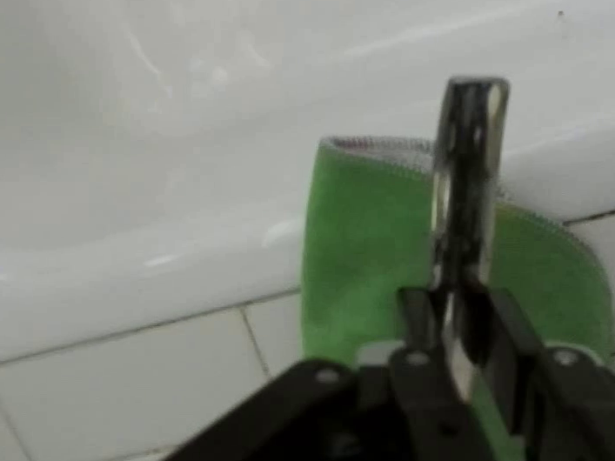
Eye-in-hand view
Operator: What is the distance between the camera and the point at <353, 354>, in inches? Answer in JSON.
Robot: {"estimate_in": 8.5}
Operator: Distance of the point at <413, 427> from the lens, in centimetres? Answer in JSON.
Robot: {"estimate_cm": 9.6}
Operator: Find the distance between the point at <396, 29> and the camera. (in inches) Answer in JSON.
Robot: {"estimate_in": 8.7}
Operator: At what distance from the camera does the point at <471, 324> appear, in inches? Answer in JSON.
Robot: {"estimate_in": 6.6}
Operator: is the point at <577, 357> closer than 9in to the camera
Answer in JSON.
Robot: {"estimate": true}
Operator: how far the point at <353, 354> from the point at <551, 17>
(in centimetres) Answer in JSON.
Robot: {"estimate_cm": 13.2}
